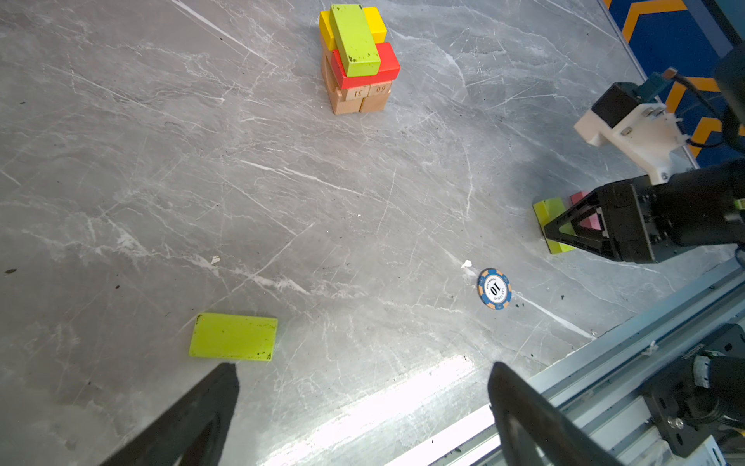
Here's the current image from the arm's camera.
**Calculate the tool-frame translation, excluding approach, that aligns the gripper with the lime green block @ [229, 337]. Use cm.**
It's 10.2 cm left and 7.4 cm down in the gripper's frame.

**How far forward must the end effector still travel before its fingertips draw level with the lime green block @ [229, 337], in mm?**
The lime green block @ [229, 337]: 86 mm.

